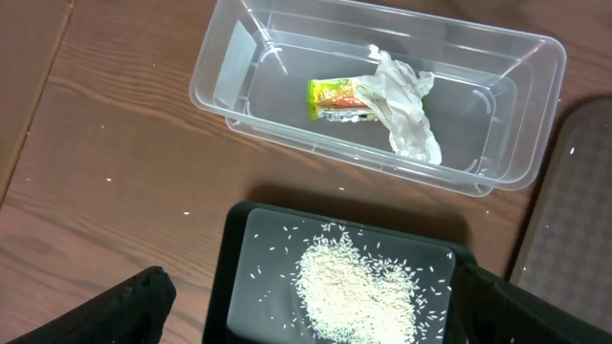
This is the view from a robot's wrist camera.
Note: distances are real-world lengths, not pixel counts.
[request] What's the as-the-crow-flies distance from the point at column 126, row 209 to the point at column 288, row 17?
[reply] 33.6cm
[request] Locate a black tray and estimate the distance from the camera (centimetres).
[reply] column 239, row 277, 38.5cm
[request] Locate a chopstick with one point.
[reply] Chopstick not found
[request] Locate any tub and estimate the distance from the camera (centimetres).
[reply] column 239, row 57, 36.8cm
